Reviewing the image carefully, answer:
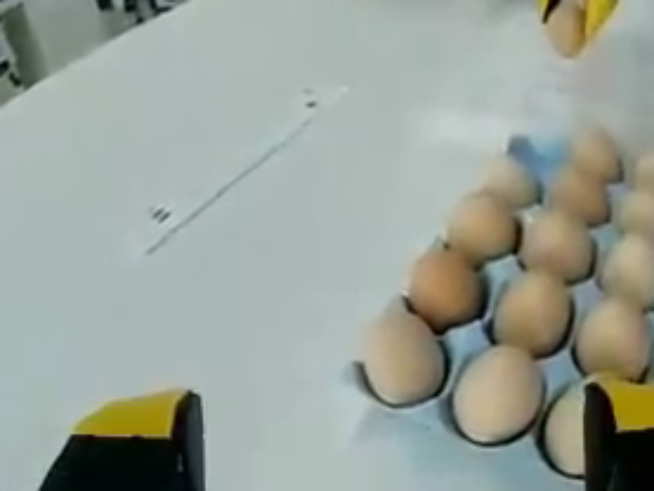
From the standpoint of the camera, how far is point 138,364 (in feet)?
1.008

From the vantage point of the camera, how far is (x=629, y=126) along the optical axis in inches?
13.45

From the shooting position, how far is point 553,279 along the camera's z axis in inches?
9.31

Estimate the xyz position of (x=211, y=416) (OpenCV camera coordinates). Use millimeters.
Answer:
(-67, 100, 272)

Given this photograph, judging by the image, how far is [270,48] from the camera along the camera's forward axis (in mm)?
655

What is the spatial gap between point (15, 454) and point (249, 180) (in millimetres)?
295

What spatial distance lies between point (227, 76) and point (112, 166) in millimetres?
203

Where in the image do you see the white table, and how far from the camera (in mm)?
[86, 270], 384 mm

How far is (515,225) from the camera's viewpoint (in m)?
0.279

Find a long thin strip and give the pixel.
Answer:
(239,168)

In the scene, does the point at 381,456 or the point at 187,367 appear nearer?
the point at 381,456

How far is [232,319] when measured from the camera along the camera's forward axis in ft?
1.056

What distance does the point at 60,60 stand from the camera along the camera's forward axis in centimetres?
206.1

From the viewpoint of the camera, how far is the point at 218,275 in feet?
1.160

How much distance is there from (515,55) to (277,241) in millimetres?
360

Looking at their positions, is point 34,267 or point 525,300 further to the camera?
point 34,267

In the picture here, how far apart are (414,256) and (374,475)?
15.1cm

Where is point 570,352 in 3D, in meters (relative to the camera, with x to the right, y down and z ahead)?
(0.115, 0.056, 0.219)

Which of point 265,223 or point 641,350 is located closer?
point 641,350
